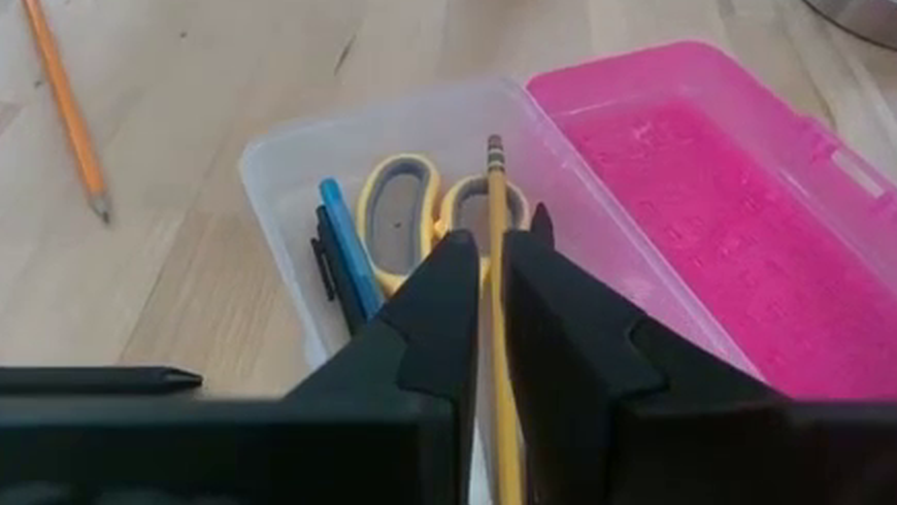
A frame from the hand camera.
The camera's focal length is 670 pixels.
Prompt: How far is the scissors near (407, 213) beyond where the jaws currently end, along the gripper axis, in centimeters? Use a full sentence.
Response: The scissors near (407, 213) lies ahead of the gripper tips, along the gripper axis, by 17.2 cm.

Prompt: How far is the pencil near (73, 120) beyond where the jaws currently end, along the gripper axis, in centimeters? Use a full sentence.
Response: The pencil near (73, 120) lies ahead of the gripper tips, along the gripper axis, by 19.7 cm.

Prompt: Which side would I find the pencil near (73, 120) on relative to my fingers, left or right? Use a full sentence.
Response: To line up with the pencil near (73, 120), the gripper must shift left.

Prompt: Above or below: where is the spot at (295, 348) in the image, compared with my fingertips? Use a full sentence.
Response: The spot at (295, 348) appears below the fingertips in the image.

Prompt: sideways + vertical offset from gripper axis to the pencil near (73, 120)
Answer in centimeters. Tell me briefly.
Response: You'd move 17.5 cm left and 3.6 cm down.

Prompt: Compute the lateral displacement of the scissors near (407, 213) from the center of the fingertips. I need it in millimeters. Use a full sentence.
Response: The side-to-side move that centers the gripper on the scissors near (407, 213) is 21 mm left.

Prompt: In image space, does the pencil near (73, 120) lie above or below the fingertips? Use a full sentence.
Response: The pencil near (73, 120) appears above the fingertips in the photo.

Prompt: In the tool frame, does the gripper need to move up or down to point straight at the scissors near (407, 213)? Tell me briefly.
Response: Shift down.

